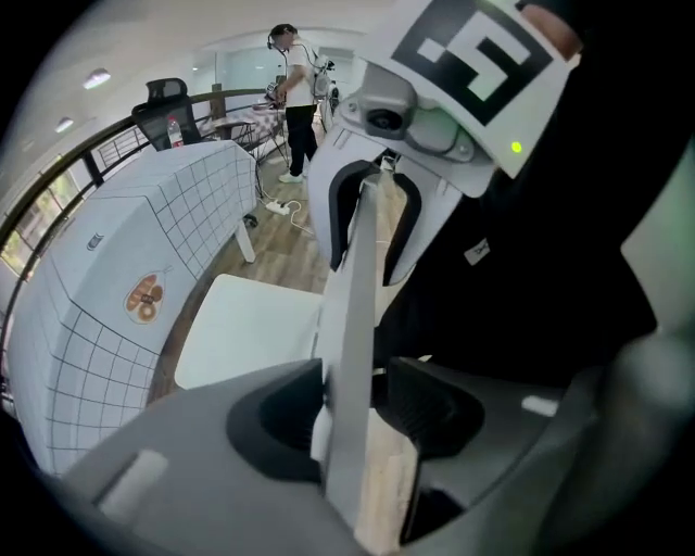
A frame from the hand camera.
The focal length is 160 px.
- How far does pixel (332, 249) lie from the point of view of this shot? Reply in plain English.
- Depth: 132 millimetres.
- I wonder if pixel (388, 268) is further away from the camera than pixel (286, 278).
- no
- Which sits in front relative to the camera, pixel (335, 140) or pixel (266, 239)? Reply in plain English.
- Pixel (335, 140), I think.
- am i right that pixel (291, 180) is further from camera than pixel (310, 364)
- yes
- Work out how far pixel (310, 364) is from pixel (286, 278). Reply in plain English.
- The distance is about 982 millimetres.
